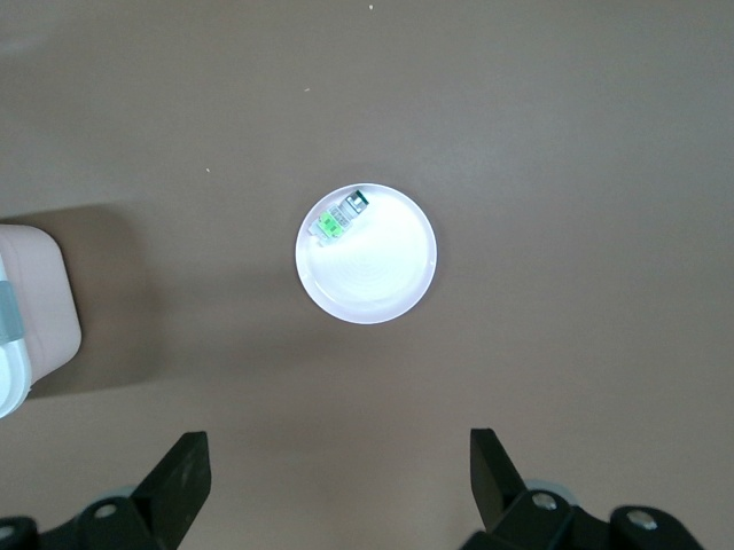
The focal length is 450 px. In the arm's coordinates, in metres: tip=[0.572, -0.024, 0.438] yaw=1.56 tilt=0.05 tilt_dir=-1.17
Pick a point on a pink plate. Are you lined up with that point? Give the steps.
Pink plate: at (380, 282)
Where the gripper would land: (373, 276)
Error right in the picture ~ 0.009 m
Error up in the picture ~ -0.008 m
Picture right, in the arm's axes = (cos(yaw), sin(yaw)) = (cos(1.56), sin(1.56)) = (0.011, 1.000)
Picture up, in the arm's axes = (-sin(yaw), cos(yaw)) = (-1.000, 0.011)
Move = error right * picture right + error up * picture up = 0.009 * (0.011, 1.000) + (-0.008) * (-1.000, 0.011) = (0.008, 0.009) m
Target = tip + move = (0.572, -0.024) + (0.008, 0.009) = (0.580, -0.015) m
Length of the move = sqrt(0.008**2 + 0.009**2) = 0.012 m
Lined up (within 0.02 m)? 0.012 < 0.02, so yes
